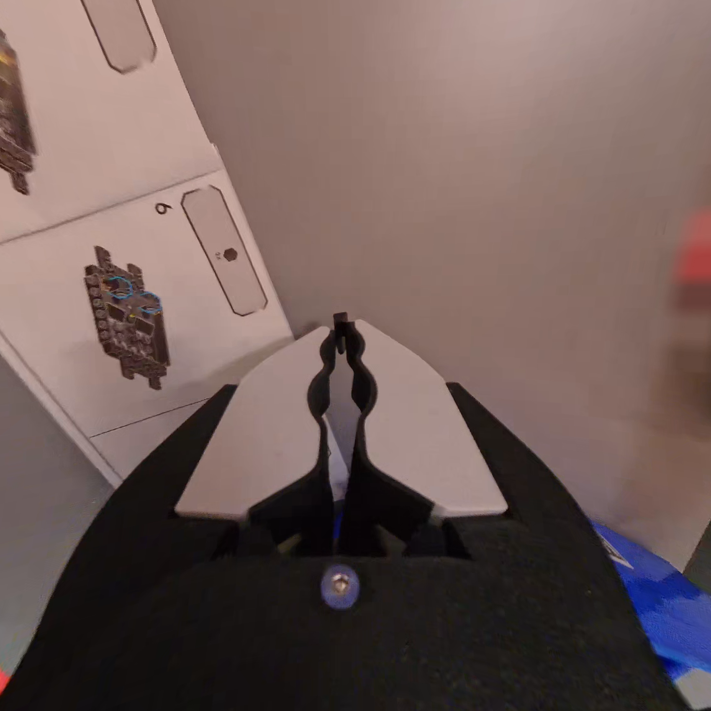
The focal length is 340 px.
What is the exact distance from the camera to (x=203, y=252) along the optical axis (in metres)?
0.14

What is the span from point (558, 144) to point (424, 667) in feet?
0.60

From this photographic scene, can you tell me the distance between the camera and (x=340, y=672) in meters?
0.04

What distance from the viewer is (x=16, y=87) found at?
4.46 inches

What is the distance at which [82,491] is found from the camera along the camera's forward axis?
0.19 metres

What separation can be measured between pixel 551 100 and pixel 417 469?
15.9cm

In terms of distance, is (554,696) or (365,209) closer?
(554,696)

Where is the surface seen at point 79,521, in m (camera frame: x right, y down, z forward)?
(-0.167, 0.100, 0.200)

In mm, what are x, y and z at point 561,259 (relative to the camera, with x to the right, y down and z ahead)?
(101, -48, 168)

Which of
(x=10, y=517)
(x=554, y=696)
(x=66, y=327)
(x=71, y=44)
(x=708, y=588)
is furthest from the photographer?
(x=708, y=588)

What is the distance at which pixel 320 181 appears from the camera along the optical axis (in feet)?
0.46

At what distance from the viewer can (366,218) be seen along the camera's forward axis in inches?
5.87

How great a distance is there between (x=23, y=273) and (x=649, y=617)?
30.5cm

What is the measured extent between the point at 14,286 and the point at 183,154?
0.09 metres

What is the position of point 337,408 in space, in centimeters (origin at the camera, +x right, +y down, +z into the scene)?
(-1.0, 2.9, 19.0)

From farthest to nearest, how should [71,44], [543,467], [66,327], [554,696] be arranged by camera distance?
[66,327]
[71,44]
[543,467]
[554,696]

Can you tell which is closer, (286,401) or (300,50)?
(286,401)

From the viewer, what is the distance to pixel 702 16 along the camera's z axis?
0.13 meters

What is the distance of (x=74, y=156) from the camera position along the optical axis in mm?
124

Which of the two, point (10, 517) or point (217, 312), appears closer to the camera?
point (217, 312)

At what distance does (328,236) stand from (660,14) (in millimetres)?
151

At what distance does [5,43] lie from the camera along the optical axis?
108 mm

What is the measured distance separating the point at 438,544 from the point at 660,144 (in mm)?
196
